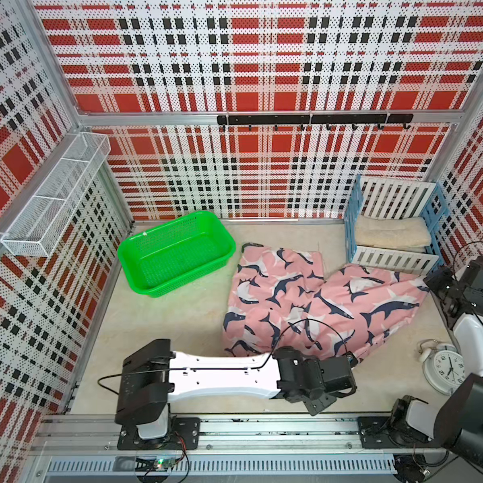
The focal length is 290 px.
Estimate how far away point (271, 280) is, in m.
1.051
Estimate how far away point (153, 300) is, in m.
0.997
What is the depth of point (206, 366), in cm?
45.2
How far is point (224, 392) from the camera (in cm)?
44.6
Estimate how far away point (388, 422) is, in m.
0.742
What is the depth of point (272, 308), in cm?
97.1
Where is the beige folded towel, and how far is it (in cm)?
(379, 234), 110.0 cm
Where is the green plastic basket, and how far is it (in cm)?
(164, 259), 111.0 cm
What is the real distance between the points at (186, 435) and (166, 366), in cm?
38.7
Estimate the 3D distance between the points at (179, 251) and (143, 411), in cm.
77.8
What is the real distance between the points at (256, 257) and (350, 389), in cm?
62.8
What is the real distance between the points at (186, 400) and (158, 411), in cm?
4.2
